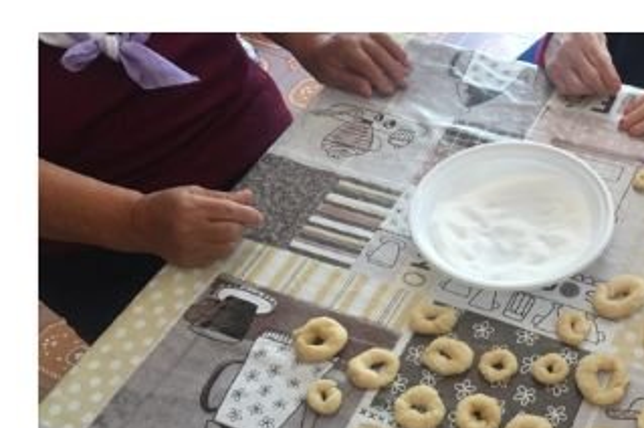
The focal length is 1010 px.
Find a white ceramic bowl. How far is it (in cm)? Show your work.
Position in the image: (523, 172)
Edges: (410, 204), (612, 210)
Apparent size = sqrt((612 - 410)^2 + (210 - 204)^2) = 202 px
Actual size: about 21.5 cm
Depth = focal length * actual size / apparent size = 1010 * 21.5 / 202 = 107.5 cm
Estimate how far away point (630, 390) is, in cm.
92.2
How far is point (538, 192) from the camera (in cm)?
108.0
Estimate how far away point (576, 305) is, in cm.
99.2
